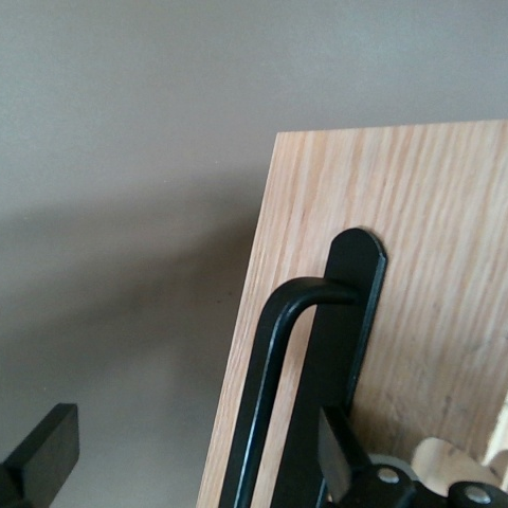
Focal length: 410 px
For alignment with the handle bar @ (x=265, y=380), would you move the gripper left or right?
right

